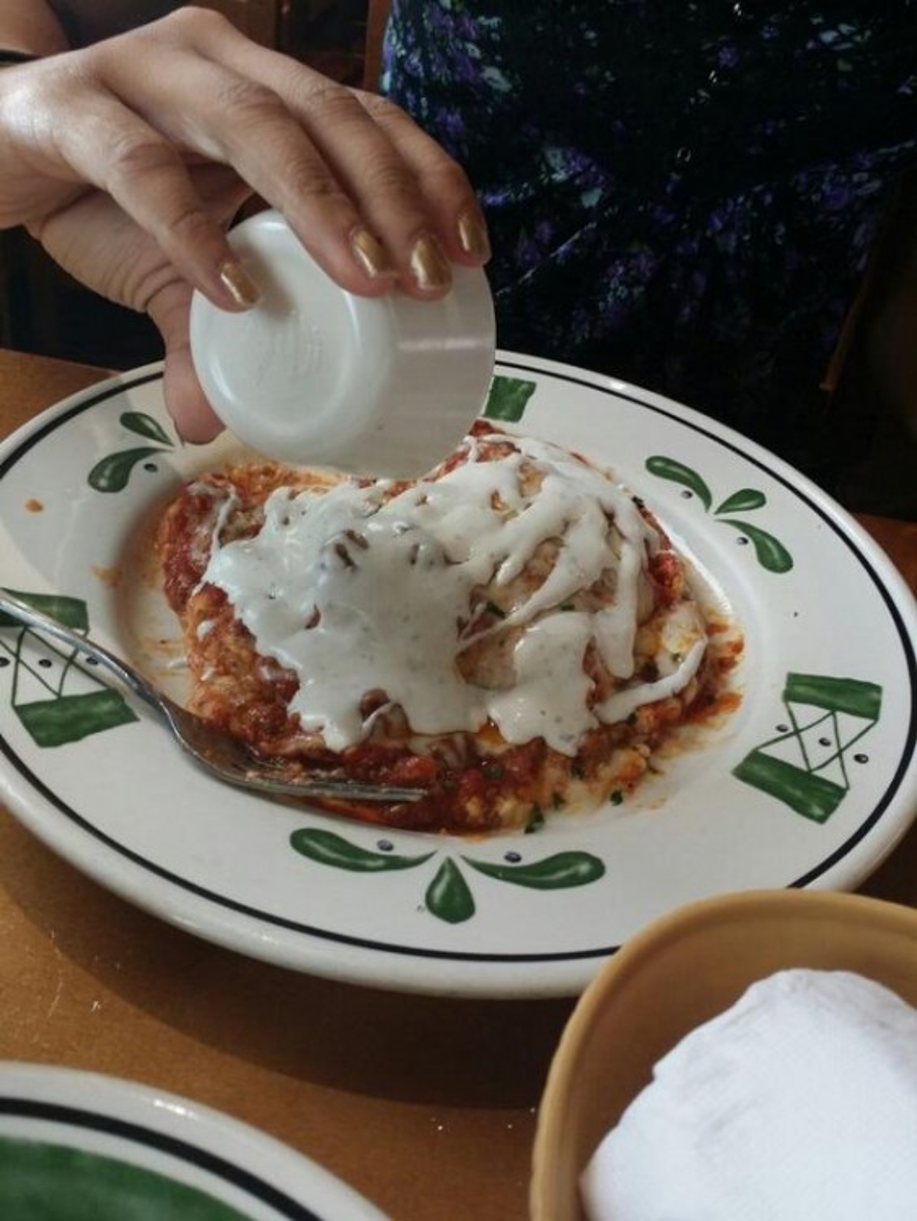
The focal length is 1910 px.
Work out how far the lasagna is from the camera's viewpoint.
22 inches
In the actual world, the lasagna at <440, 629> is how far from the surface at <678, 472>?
6 inches
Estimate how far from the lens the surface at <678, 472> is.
26 inches
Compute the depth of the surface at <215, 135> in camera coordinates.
21 inches
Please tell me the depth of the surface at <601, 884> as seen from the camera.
19 inches
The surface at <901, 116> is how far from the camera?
29 inches
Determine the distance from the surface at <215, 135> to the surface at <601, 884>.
9 inches
